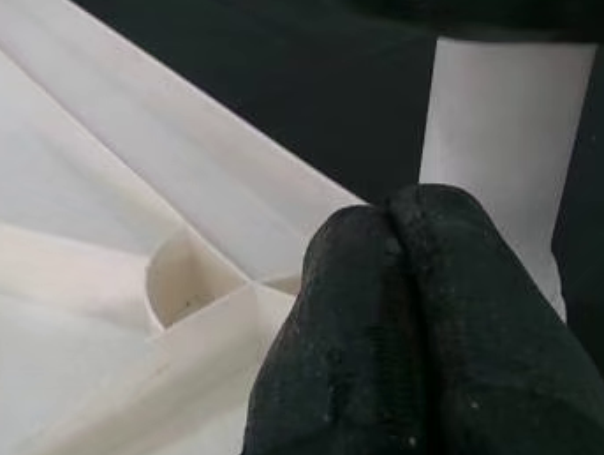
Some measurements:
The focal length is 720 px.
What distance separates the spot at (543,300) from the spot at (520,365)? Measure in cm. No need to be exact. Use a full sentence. Between the spot at (543,300) and the spot at (520,365), the distance is 1 centimeter.
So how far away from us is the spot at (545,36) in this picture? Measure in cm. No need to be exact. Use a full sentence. The spot at (545,36) appears at a camera distance of 12 centimeters.
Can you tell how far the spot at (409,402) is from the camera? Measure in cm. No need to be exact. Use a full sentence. In camera coordinates, the spot at (409,402) has a depth of 6 centimeters.
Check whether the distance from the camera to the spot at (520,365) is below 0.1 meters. Yes
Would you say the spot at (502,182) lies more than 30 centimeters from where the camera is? No
